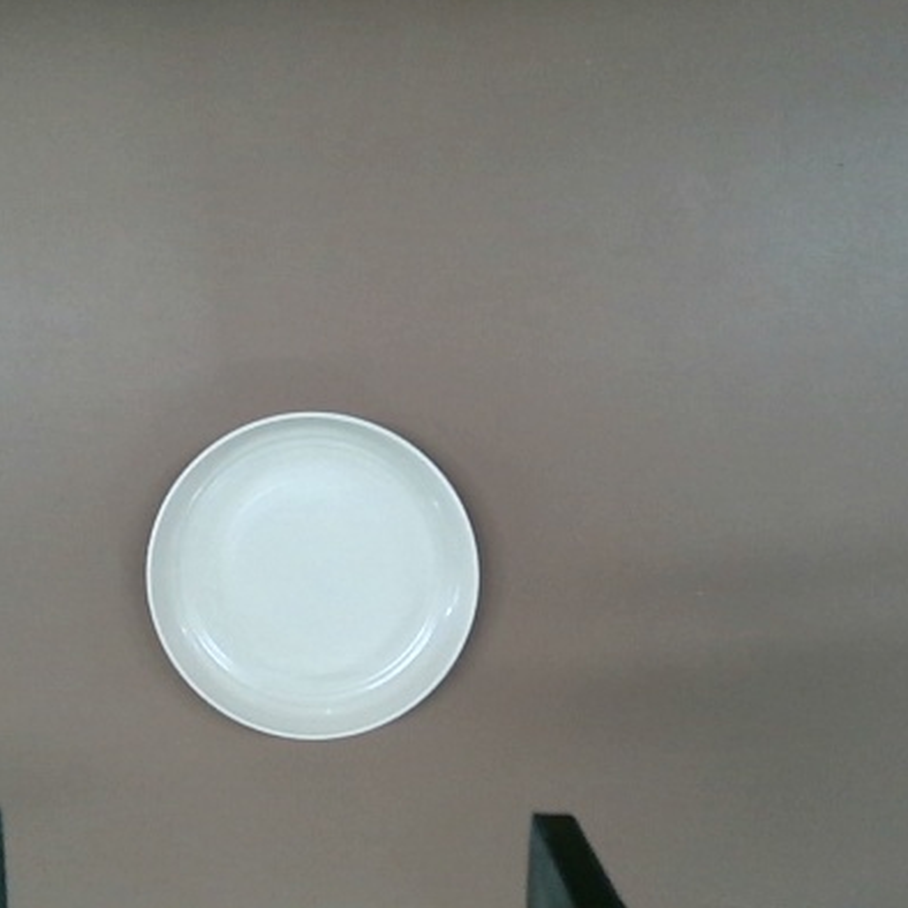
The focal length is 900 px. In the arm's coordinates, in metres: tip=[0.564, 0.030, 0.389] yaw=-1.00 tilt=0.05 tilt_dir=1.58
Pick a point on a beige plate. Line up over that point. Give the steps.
Beige plate: pixel (309, 577)
Where the gripper would land: (336, 548)
Offset right in the picture ≈ -0.016 m
Offset up in the picture ≈ -0.018 m
Picture right, in the arm's axes = (cos(yaw), sin(yaw)) = (cos(-1.00), sin(-1.00)) = (0.540, -0.841)
Picture up, in the arm's axes = (-sin(yaw), cos(yaw)) = (0.841, 0.540)
Move = offset right * picture right + offset up * picture up = -0.016 * (0.540, -0.841) + (-0.018) * (0.841, 0.540) = (-0.024, 0.004) m
New position = tip + move = (0.564, 0.030) + (-0.024, 0.004) = (0.540, 0.034) m
Distance to move = sqrt((-0.024)^2 + 0.004^2) = 0.024 m
Lined up before the move (within 0.02 m)? 0.024 >= 0.02, so no
